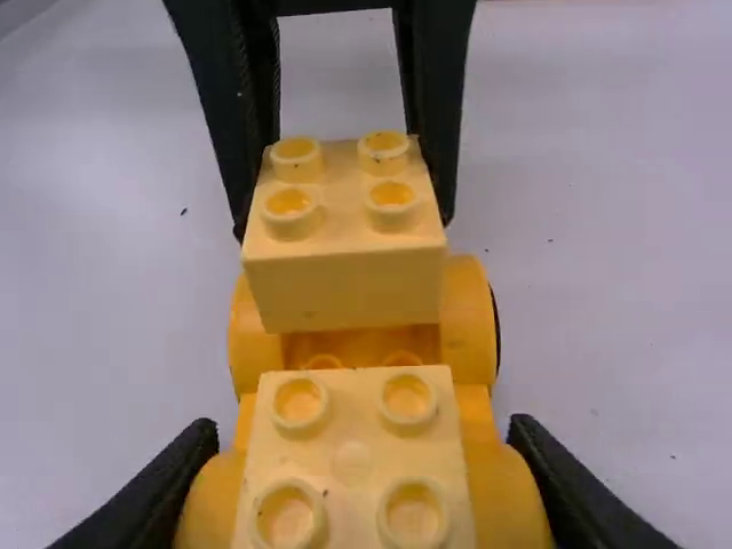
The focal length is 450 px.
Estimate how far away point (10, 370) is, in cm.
12.8
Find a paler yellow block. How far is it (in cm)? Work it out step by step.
Pixel: (344, 248)
Edges: (244, 239), (441, 225)
Size in pixels = √((441 - 244)² + (239 - 225)²) = 197 px
Actual size ≈ 3.5 cm
Distance from the camera = focal length · actual size / size in pixels = 450 · 3.5 / 197 = 8.0 cm
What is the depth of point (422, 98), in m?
0.08
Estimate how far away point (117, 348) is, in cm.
13.1
